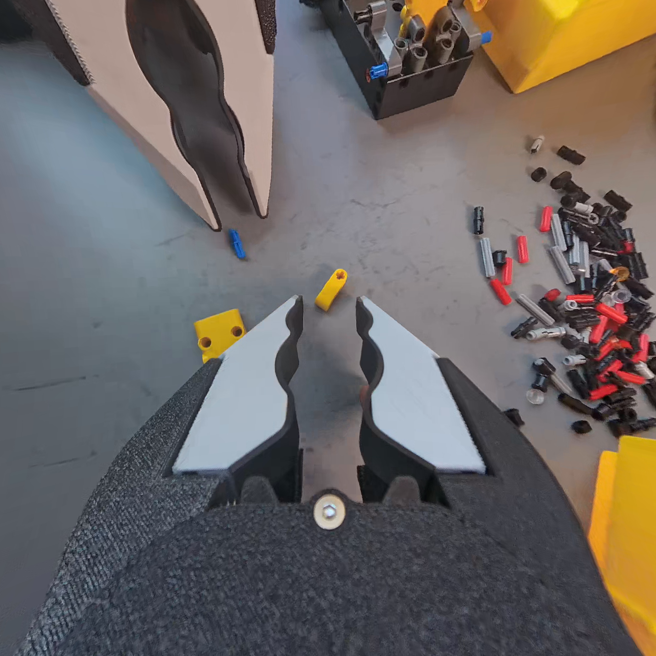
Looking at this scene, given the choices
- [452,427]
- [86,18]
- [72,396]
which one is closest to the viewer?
[452,427]

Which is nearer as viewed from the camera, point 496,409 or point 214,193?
point 496,409

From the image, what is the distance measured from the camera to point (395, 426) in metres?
0.072

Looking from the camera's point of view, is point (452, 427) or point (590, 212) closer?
point (452, 427)

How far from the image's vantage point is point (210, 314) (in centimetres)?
15.4

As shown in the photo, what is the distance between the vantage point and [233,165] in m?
0.168

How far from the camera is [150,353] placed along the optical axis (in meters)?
0.149

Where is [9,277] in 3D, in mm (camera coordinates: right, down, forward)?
(-165, -26, 151)

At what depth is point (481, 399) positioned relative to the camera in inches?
3.09

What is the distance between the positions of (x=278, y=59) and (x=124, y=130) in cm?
12.3

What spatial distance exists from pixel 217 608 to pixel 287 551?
11 millimetres

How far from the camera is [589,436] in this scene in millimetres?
153

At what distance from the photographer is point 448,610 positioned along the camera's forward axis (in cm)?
4.1

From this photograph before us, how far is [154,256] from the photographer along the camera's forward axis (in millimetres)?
157

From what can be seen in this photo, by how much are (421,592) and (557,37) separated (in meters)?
0.233

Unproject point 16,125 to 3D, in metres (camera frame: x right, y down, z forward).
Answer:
(-0.176, -0.114, 0.164)

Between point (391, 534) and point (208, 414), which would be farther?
point (208, 414)

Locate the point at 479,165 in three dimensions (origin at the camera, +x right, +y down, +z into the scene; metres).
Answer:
(0.096, -0.102, 0.177)

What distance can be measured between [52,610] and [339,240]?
0.525 ft

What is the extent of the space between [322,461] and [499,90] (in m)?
0.257

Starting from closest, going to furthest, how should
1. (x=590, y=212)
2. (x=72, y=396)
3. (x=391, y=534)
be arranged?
(x=391, y=534) → (x=72, y=396) → (x=590, y=212)

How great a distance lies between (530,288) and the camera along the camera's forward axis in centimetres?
16.6

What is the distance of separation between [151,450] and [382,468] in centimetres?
5.6
